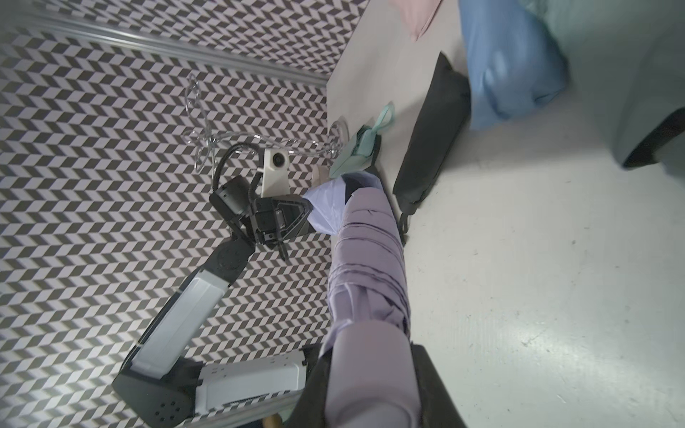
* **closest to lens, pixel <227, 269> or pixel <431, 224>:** Pixel <431, 224>
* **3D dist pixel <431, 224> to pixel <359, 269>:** 245 millimeters
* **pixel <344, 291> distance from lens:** 92 millimeters
